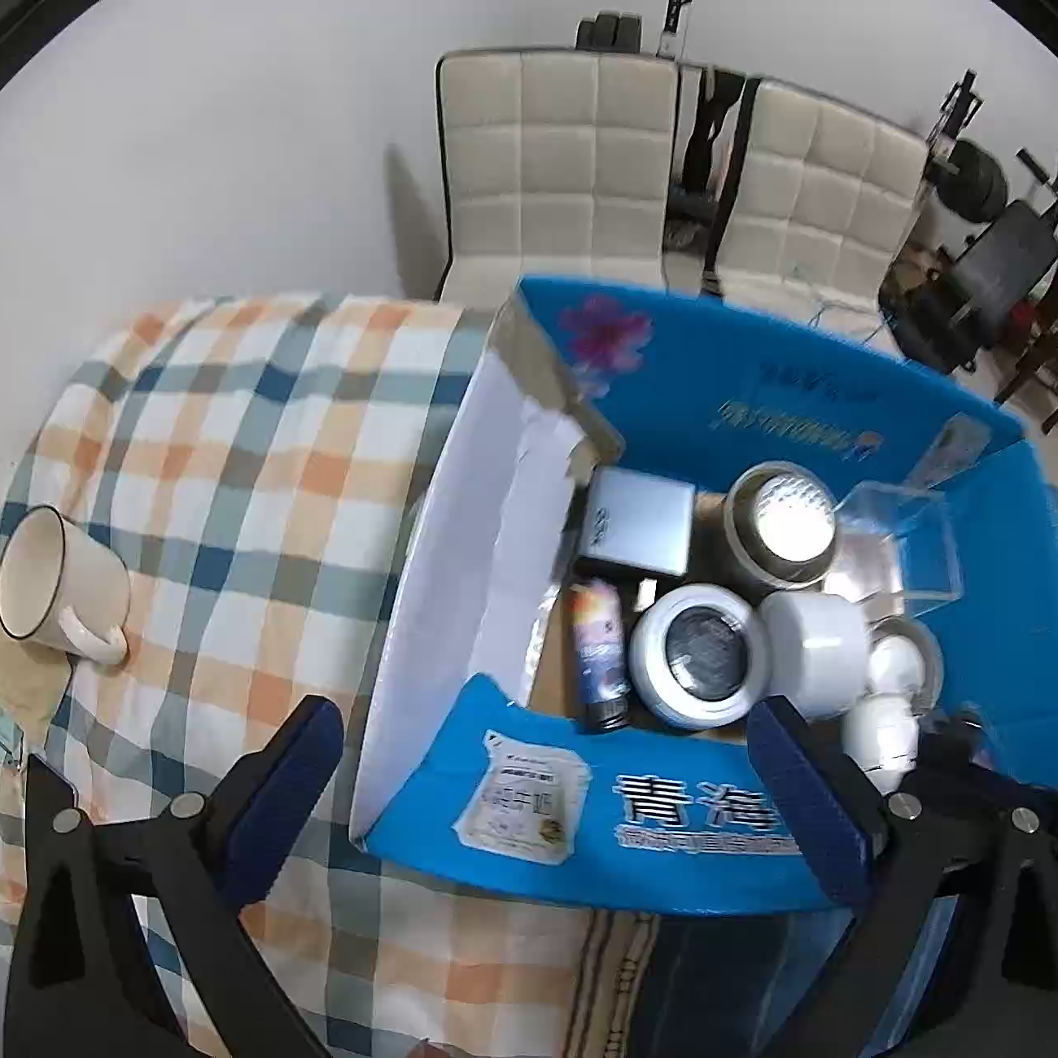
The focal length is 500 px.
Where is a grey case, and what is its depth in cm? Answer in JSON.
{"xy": [640, 519], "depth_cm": 25.2}
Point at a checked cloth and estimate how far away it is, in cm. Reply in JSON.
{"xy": [229, 456], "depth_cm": 29.6}
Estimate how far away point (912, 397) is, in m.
0.213
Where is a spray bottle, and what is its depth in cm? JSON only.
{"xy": [600, 652], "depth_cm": 24.1}
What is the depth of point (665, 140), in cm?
60.8
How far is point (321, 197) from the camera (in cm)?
59.4
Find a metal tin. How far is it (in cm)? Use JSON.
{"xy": [784, 519], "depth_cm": 23.2}
